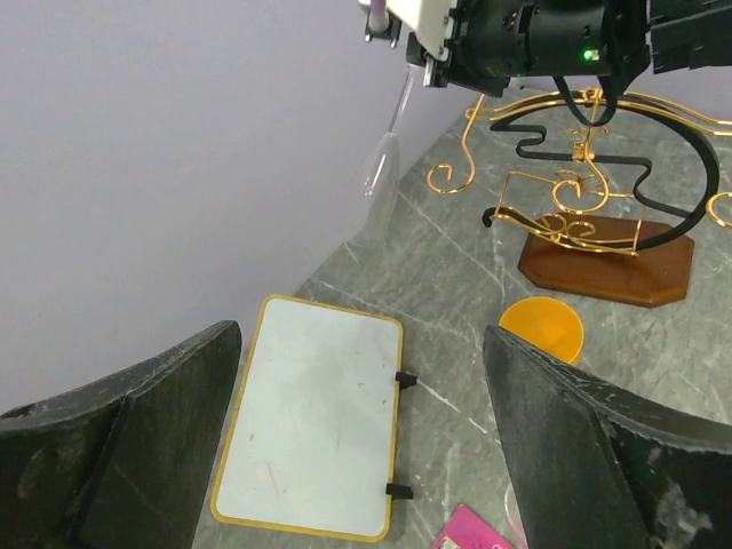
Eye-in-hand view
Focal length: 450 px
I'd like the distance from the camera to point column 347, row 170. Give it in millimeters. No need to be exact.
Answer: roughly 783 mm
depth from camera for point column 517, row 396
Give it in millimeters. No need to be exact.
Answer: roughly 114 mm
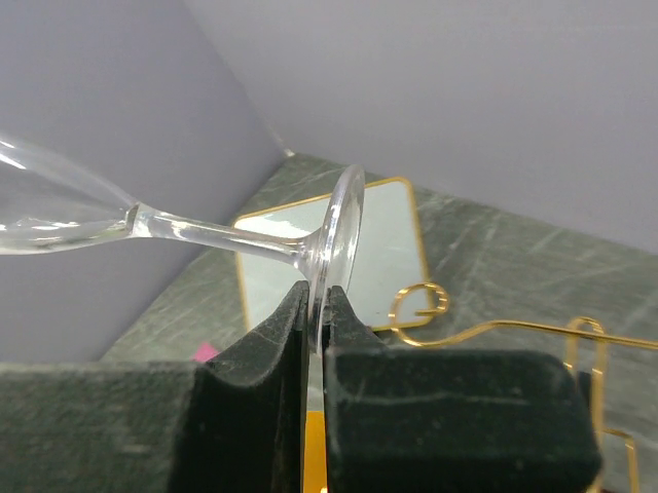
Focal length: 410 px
I'd like the distance from the camera to point column 391, row 131. Give it in millimeters. No need to be exact.
Answer: roughly 680 mm
depth from camera for point column 437, row 176
Give it in millimeters. No need to be exact.
Answer: roughly 690 mm
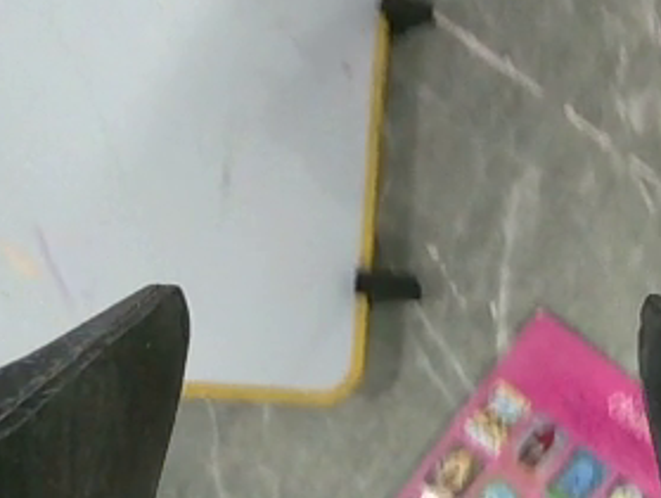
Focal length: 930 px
I'd like the distance from the camera to point column 617, row 79. Give it in millimeters. No need to be exact.
Answer: roughly 465 mm
depth from camera for point column 247, row 380
Give it in millimeters. No need to be exact.
Answer: roughly 444 mm
